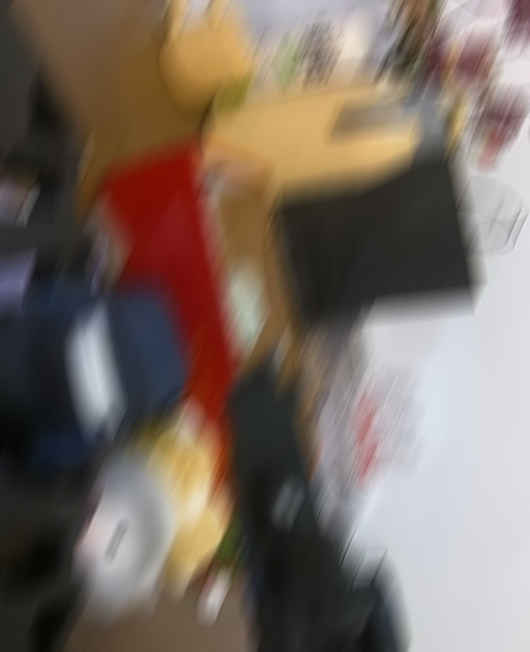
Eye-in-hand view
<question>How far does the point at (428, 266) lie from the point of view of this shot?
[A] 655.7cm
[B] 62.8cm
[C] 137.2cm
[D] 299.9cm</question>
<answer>[B]</answer>
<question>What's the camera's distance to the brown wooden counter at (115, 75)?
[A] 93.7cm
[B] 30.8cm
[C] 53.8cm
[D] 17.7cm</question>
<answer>[B]</answer>
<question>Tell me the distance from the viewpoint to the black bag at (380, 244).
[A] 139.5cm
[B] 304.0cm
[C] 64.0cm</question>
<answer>[C]</answer>
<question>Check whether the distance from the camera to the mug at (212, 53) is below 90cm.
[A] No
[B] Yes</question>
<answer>[B]</answer>
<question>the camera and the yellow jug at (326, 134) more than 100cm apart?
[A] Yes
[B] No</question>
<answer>[B]</answer>
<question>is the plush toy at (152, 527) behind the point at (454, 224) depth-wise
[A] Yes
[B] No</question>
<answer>[B]</answer>
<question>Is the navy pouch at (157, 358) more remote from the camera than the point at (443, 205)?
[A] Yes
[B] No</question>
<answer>[B]</answer>
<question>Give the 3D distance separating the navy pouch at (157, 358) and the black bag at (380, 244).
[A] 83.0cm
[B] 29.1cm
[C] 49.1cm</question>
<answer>[C]</answer>
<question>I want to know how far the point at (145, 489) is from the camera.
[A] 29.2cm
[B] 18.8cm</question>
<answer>[B]</answer>
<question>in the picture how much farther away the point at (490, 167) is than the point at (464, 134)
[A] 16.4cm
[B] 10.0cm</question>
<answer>[A]</answer>
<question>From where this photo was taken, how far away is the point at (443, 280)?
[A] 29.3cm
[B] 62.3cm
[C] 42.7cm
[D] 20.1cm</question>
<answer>[B]</answer>
